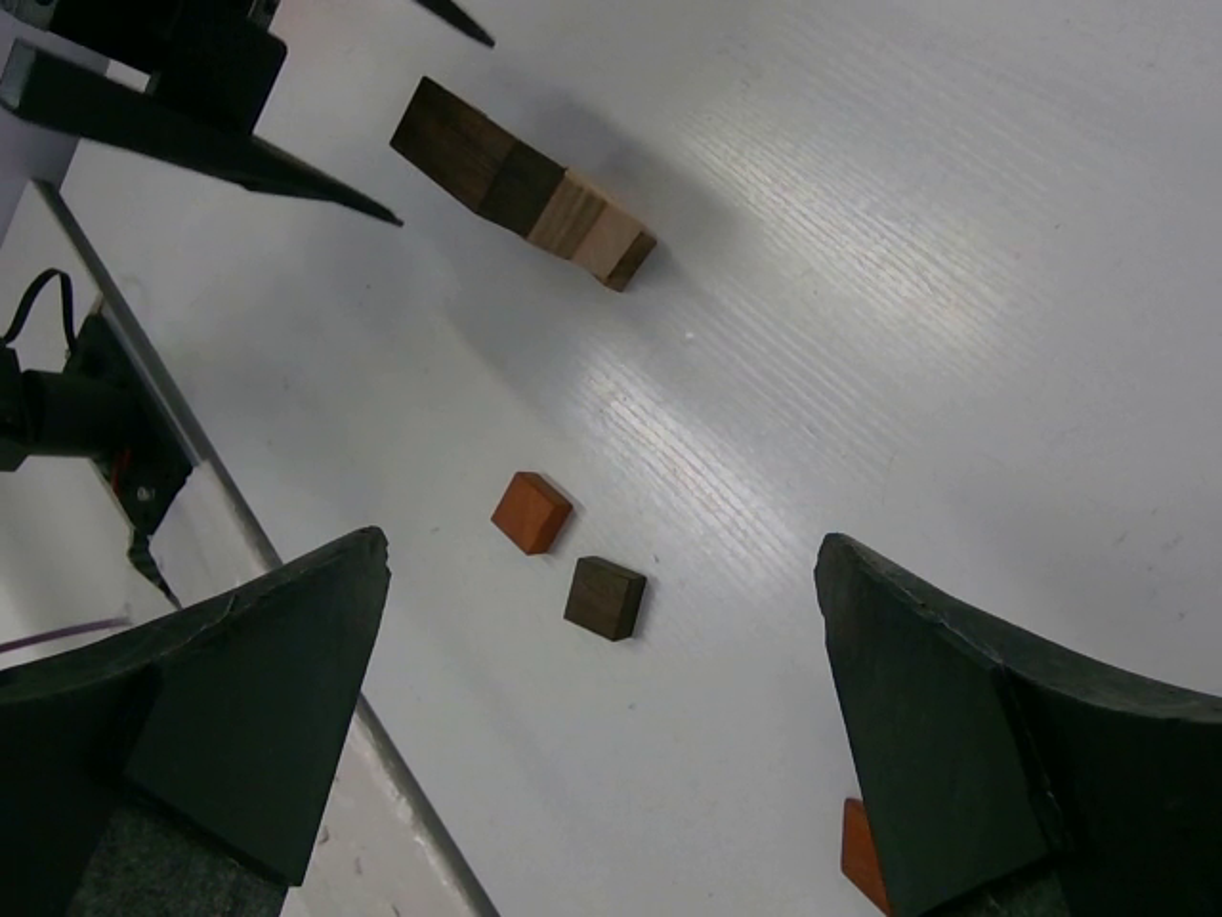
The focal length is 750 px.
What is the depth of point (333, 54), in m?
0.474
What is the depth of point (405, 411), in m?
0.425
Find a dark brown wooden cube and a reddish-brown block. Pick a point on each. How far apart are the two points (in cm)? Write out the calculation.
Dark brown wooden cube: pixel (604, 597), depth ≈ 33.4 cm
Reddish-brown block: pixel (531, 511), depth ≈ 35.7 cm
Difference in the image plane ≈ 5.1 cm
Depth difference = 35.7 − 33.4 = 2.3 cm
Distance = √(difference in the image plane² + depth difference²) = √(5.1² + 2.3²) = 5.6 cm
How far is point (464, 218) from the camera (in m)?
0.408
